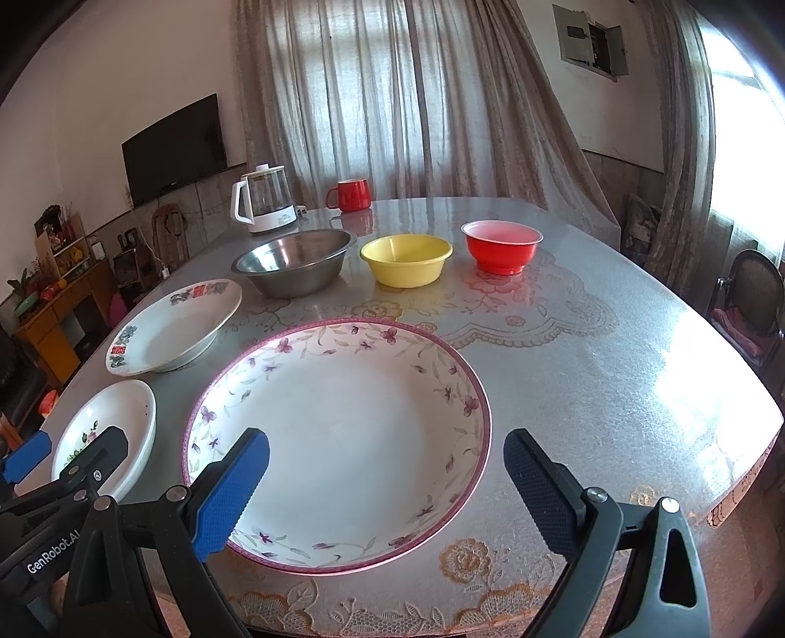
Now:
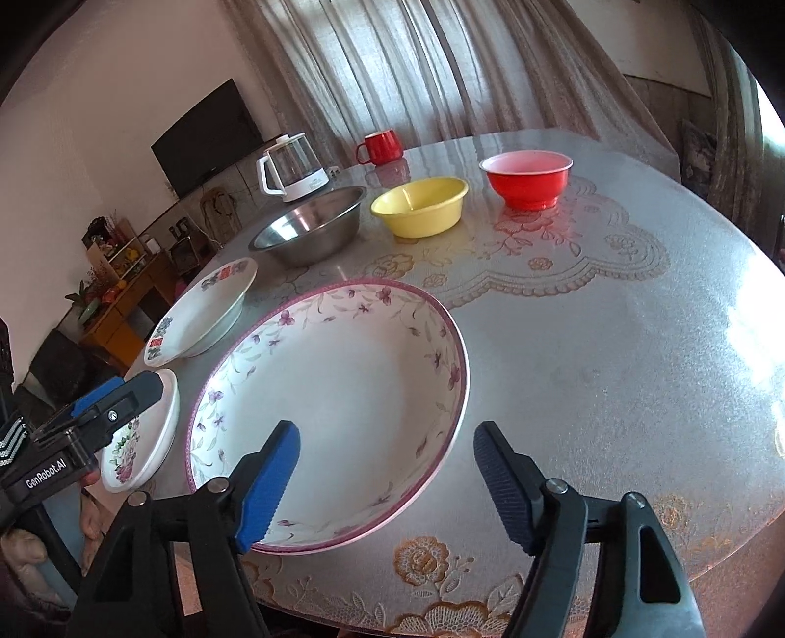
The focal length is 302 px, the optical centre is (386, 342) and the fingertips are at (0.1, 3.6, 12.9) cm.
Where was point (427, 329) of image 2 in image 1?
[434, 368]
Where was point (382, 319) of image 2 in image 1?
[386, 357]
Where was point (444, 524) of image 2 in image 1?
[478, 526]
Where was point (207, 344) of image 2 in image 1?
[182, 361]
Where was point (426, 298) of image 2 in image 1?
[435, 340]
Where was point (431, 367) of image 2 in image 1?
[443, 400]
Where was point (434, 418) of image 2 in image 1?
[456, 439]
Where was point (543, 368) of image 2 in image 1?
[533, 401]
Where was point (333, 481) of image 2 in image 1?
[366, 501]
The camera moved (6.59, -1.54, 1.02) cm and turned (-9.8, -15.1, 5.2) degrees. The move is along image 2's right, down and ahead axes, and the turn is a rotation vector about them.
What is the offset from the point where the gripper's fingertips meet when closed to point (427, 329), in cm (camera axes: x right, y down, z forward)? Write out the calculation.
In image 1: (434, 368)
Lens distortion: small
With the camera's turn undone = (434, 368) rotated by (9.8, 15.1, -5.2) degrees = (521, 307)
Shift in x = 521 - 427 = 94 px
Pixels from centre = 521 - 386 = 135 px
Depth = (focal length * move right - pixels from centre * move ahead) / shift = (302 * 6.59 - 135 * 1.02) / 94 = (1990.18 - 137.7) / 94 = 1852.48 / 94 = 19.7 cm
Right of the camera = (x - centre x) * depth / focal length = (427 - 386) * 19.7 / 302 = 2.7 cm
Down from the camera = (y - centre y) * depth / focal length = (329 - 342) * 19.7 / 302 = -0.8 cm
Offset = (right, down, depth) - fingertips = (2.7, -0.8, 19.7) - (0.1, 3.6, 12.9) = (2.6, -4.4, 6.8) cm
If I closed now, would that point be between the fingertips? no
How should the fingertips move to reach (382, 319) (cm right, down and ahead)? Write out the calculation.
In image 1: (386, 357)
Lens distortion: small
With the camera's turn undone = (386, 357) rotated by (9.8, 15.1, -5.2) degrees = (467, 301)
Shift in x = 467 - 382 = 85 px
Pixels from centre = 467 - 386 = 81 px
Depth = (focal length * move right - pixels from centre * move ahead) / shift = (302 * 6.59 - 81 * 1.02) / 85 = (1990.18 - 82.62) / 85 = 1907.56 / 85 = 22.4 cm
Right of the camera = (x - centre x) * depth / focal length = (382 - 386) * 22.4 / 302 = -0.3 cm
Down from the camera = (y - centre y) * depth / focal length = (319 - 342) * 22.4 / 302 = -1.7 cm
Offset = (right, down, depth) - fingertips = (-0.3, -1.7, 22.4) - (0.1, 3.6, 12.9) = (-0.4, -5.3, 9.5) cm
If I closed now, would that point be between the fingertips? no
